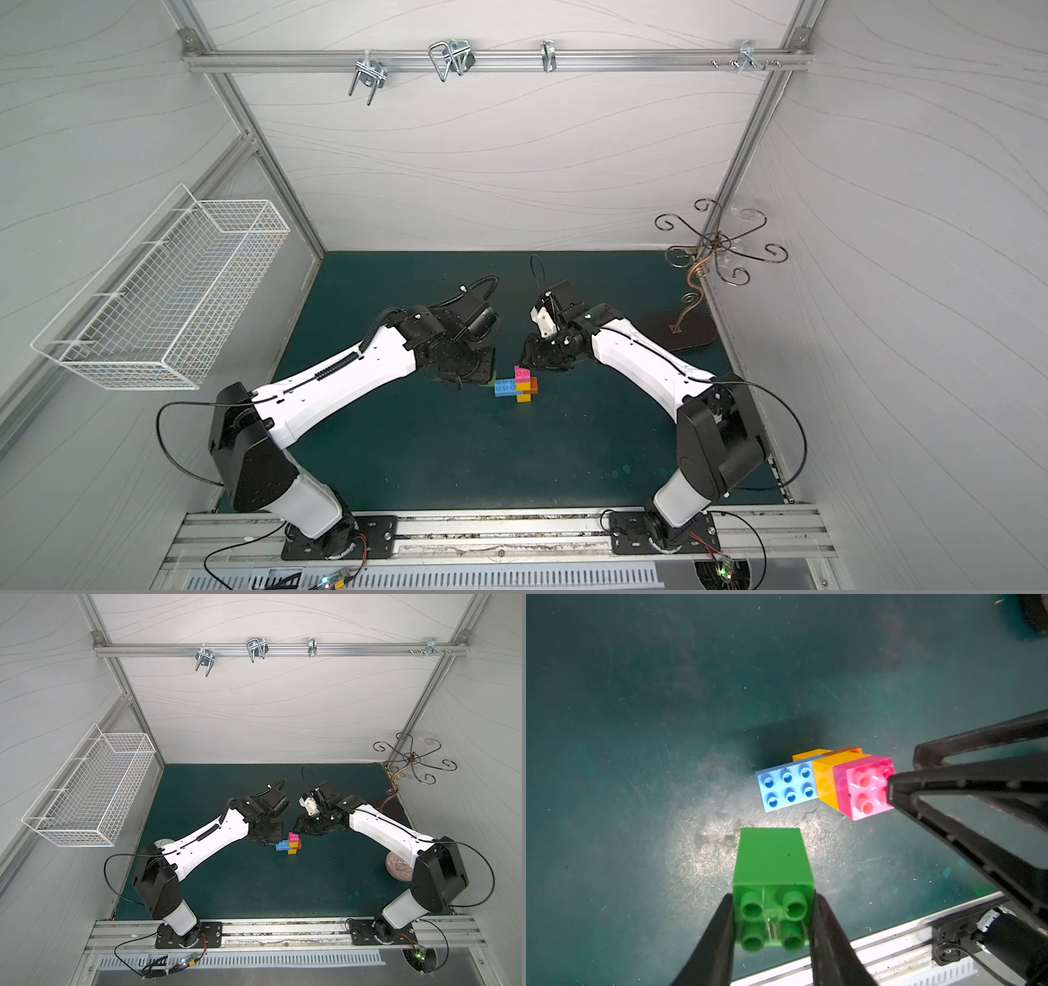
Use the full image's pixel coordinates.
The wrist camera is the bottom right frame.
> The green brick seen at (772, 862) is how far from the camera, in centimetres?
It's about 9 cm away.
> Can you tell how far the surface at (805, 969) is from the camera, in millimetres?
Roughly 296 mm from the viewpoint.
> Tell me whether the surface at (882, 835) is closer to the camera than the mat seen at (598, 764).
No
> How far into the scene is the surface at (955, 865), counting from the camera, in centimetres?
The camera is 33 cm from the surface at (955, 865).
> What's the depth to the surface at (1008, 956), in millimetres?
It's 302 mm away.
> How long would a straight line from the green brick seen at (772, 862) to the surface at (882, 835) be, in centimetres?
About 23 cm.
